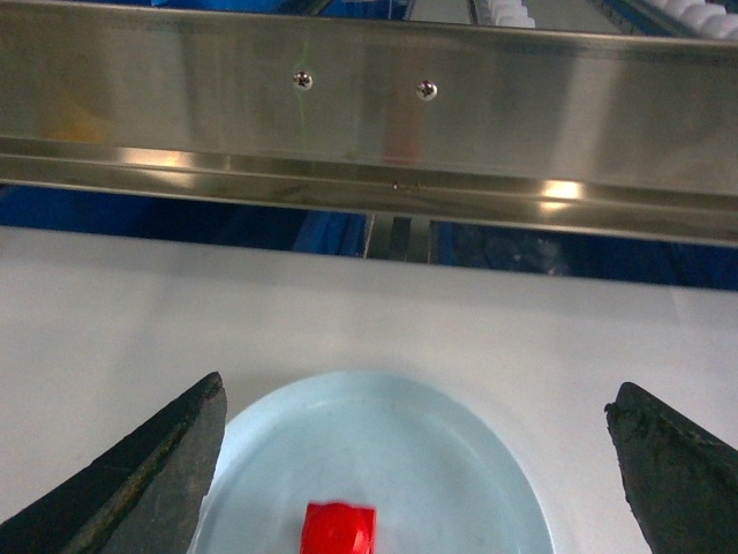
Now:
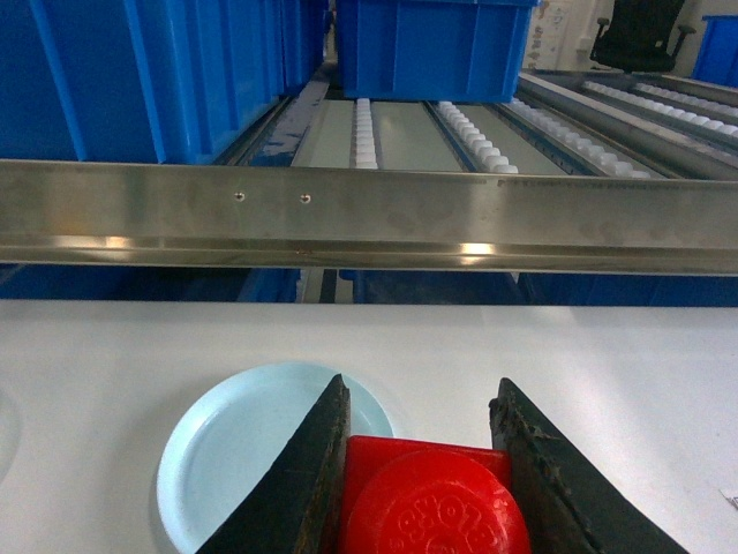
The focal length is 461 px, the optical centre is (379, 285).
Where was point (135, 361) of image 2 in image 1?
[146, 337]
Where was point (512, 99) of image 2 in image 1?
out of view
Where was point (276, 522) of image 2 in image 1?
on the gripper
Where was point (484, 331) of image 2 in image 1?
[683, 335]
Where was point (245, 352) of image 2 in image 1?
[304, 337]
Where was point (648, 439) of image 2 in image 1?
out of view
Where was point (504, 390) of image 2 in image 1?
on the gripper
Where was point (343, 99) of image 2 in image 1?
out of view
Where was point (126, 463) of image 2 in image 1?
hidden
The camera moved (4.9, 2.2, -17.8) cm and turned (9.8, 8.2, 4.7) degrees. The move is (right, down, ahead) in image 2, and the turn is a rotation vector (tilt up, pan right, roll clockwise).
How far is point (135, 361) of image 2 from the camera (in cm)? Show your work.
Same point in image 1: (146, 337)
Lens distortion: small
Corrected for the turn = (146, 337) rotated by (-9.8, -8.2, -4.7) degrees = (53, 453)
Disparity in y = 453 − 361 = 92 px
Pixels from centre = 453 − 285 = 168 px
Depth = (focal length × move down − pixels from centre × move ahead) / disparity = (461 × 2.2 − 168 × (-17.8)) / 92 = (1014.2 − (-2990.4)) / 92 = 4004.6 / 92 = 43.5 cm
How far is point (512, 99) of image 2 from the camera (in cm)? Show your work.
Same point in image 1: out of view, so can't triangulate
Depth ≈ 88.0 cm
